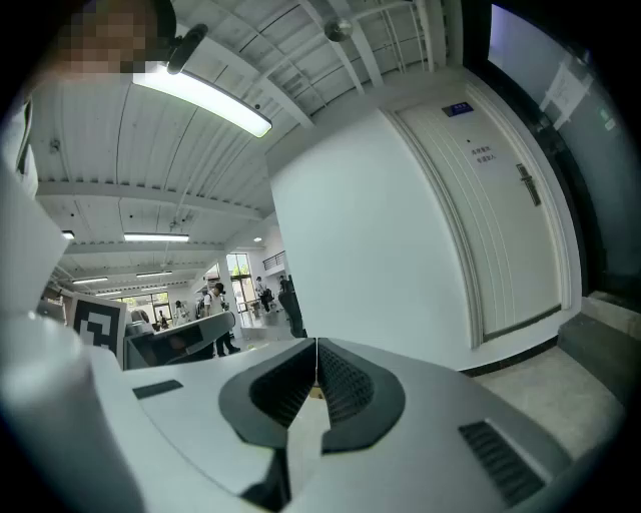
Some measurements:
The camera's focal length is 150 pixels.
How far is the point at (396, 227) from where the picture was taken? Answer: 110.0 cm.
Is the camera closer to the point at (416, 275) than to the point at (344, 301)? Reply YES or NO. Answer: YES.
What's the depth of the point at (396, 272) in this frame? Answer: 112.0 cm.
